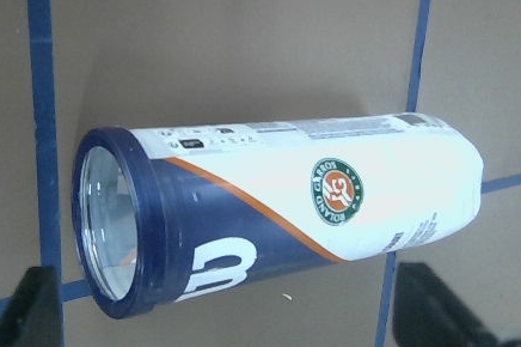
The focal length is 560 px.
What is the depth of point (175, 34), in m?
0.268
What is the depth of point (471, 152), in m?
0.298
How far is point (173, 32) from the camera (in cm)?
26.8
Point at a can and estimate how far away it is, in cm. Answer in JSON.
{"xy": [188, 212], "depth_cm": 20.9}
